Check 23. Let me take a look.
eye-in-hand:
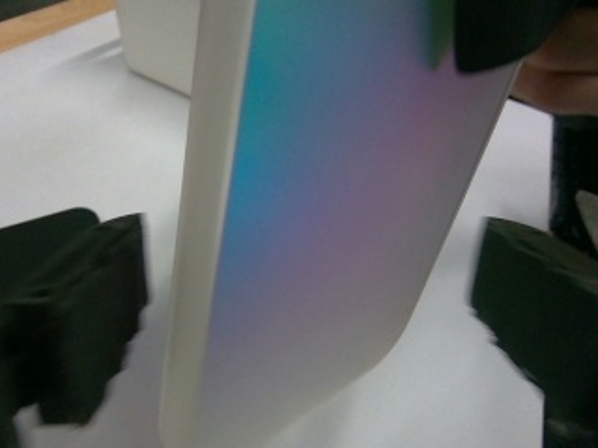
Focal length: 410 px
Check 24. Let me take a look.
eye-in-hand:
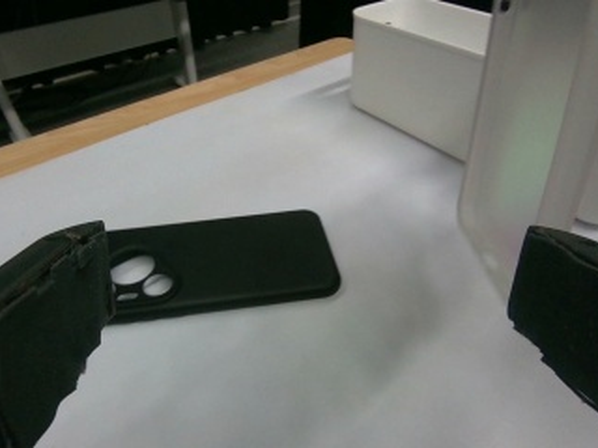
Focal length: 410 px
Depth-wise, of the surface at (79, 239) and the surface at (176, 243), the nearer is the surface at (79, 239).
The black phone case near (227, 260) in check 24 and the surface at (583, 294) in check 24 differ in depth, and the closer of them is the surface at (583, 294) in check 24.
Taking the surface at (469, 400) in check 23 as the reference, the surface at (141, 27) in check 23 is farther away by 12 cm.
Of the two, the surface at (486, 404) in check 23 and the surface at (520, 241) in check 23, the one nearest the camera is the surface at (520, 241) in check 23.
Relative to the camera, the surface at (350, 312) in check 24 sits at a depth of 25 cm.
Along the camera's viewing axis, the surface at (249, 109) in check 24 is 44 cm out.
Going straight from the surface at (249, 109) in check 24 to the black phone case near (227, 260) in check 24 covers 23 cm.
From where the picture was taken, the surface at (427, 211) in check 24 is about 32 cm away.
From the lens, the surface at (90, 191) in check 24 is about 33 cm away.
